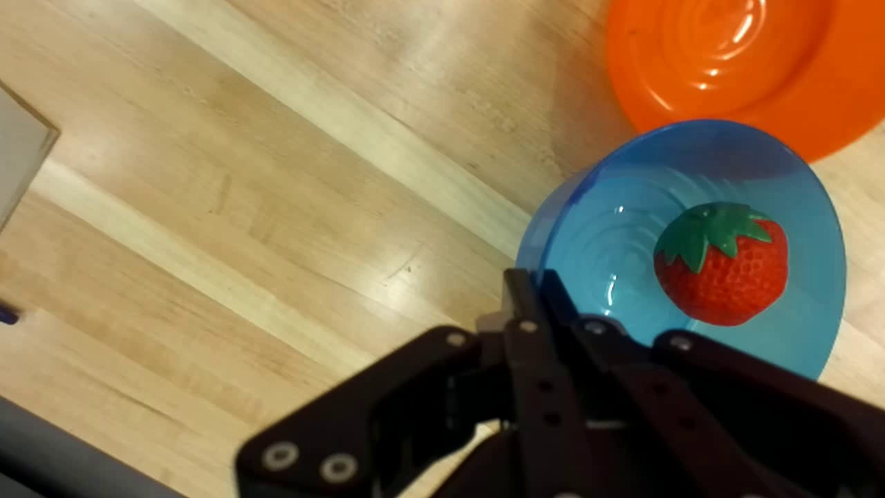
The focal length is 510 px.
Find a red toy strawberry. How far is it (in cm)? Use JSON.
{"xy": [727, 270], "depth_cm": 18.0}
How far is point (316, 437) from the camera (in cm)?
8.7
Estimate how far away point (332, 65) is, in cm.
25.7
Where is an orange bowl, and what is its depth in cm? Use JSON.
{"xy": [719, 90], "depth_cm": 24.1}
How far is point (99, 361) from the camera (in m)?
0.359
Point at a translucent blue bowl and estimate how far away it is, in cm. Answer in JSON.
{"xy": [616, 208], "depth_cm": 20.4}
